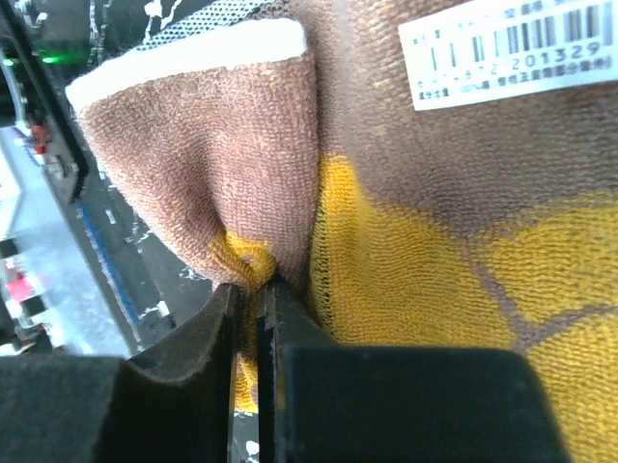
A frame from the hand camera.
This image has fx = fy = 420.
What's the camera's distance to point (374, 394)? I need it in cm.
3.2 centimeters
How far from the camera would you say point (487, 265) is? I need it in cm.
9.3 centimeters
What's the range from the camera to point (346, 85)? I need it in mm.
102 millimeters
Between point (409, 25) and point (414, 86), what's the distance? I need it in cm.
1.2 centimeters
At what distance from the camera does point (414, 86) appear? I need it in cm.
8.9 centimeters
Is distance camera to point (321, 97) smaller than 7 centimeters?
no
